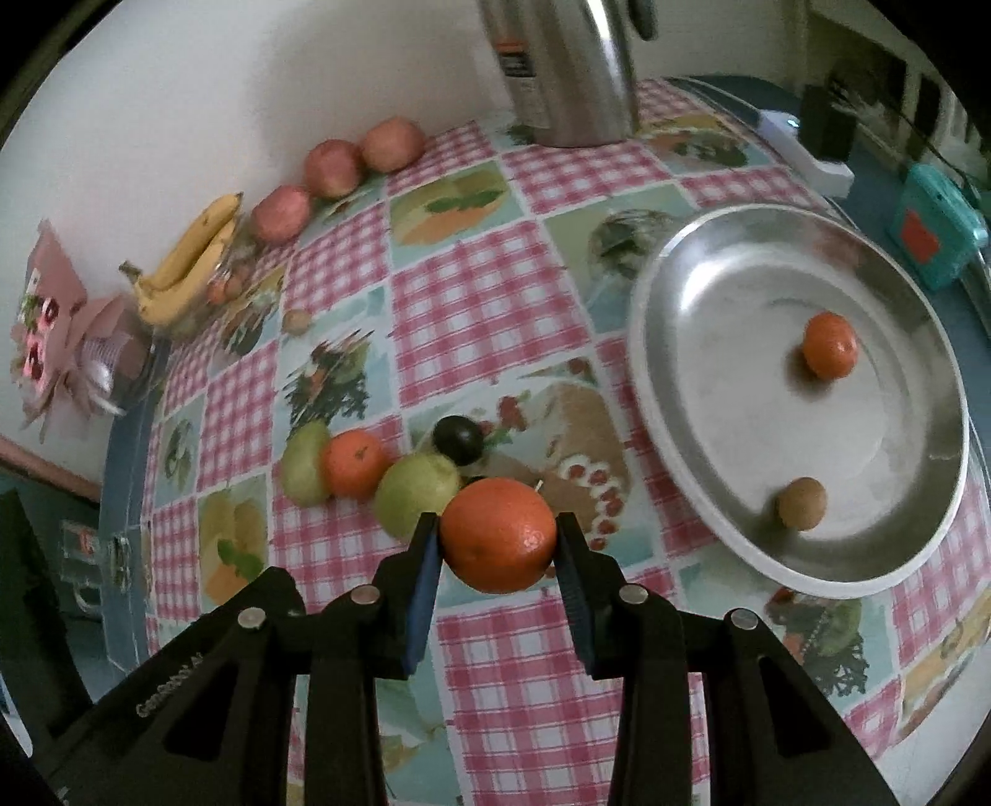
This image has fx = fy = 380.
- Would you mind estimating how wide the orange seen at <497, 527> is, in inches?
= 1.3
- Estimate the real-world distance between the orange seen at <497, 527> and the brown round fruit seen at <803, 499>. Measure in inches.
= 5.7
